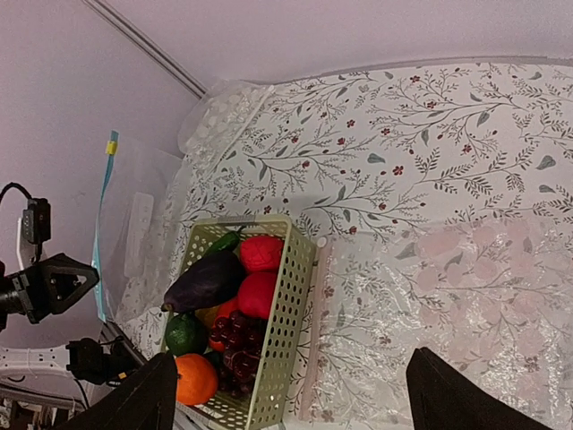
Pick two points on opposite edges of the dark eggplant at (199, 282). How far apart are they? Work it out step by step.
Real size ≈ 6.7 cm
Edges: (191, 265), (211, 307)
Size in pixels = √((211 - 191)² + (307 - 265)²) = 47 px
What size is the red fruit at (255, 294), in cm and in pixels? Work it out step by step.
Real size ≈ 5.8 cm
Edges: (252, 316), (259, 273)
Size in pixels = √((259 - 252)² + (316 - 273)²) = 44 px
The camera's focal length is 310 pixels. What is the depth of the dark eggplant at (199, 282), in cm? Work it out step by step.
Depth = focal length × real size / size in pixels = 310 × 6.7 / 47 = 44.2 cm
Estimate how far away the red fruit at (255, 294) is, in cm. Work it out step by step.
Depth = focal length × real size / size in pixels = 310 × 5.8 / 44 = 40.9 cm
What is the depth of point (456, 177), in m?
0.367
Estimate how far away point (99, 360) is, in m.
0.493
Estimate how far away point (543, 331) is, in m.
0.231
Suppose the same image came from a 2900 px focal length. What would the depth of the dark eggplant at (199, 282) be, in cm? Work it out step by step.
Depth = focal length × real size / size in pixels = 2900 × 6.7 / 47 = 413.4 cm
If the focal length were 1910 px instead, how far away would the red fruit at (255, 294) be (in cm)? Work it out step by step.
Depth = focal length × real size / size in pixels = 1910 × 5.8 / 44 = 251.8 cm
